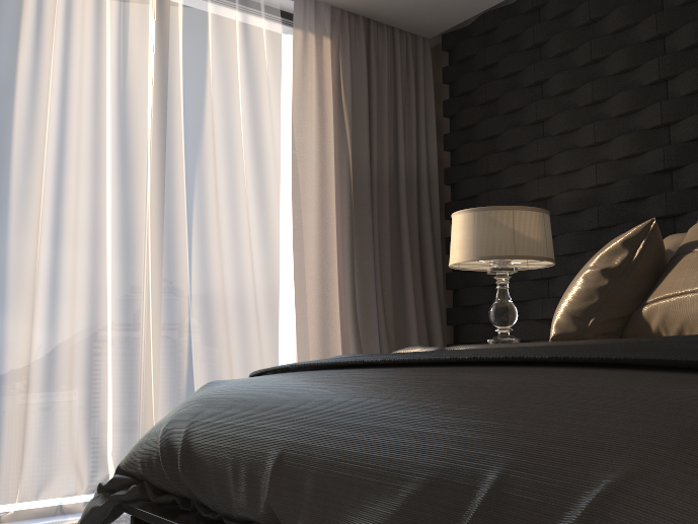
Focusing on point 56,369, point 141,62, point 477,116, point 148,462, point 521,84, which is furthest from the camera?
point 477,116

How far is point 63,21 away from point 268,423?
269cm

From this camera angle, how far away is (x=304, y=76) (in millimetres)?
4627

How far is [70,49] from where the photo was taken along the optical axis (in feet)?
12.7

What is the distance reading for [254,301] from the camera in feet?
14.3

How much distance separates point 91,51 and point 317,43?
1239 mm

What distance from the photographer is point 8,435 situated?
3.60 meters

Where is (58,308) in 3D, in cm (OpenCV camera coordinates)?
(-116, 18, 377)

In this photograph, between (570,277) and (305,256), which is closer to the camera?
(570,277)

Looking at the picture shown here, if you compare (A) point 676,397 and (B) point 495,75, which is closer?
(A) point 676,397

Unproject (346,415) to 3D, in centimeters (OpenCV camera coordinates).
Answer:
(0, 27, 162)

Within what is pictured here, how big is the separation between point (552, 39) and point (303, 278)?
1.73 m

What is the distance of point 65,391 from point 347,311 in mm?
1402

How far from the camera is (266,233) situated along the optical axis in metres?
4.45

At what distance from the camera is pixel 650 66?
148 inches

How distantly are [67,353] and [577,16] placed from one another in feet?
8.99

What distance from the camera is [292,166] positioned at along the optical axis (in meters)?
4.55

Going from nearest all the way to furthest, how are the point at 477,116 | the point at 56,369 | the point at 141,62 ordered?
the point at 56,369
the point at 141,62
the point at 477,116

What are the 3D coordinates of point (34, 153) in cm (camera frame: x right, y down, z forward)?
(-124, -44, 374)

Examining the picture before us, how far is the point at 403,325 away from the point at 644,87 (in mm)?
1827

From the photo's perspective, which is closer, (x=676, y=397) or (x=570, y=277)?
(x=676, y=397)

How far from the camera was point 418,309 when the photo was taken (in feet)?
16.0

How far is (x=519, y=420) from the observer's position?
4.09 feet
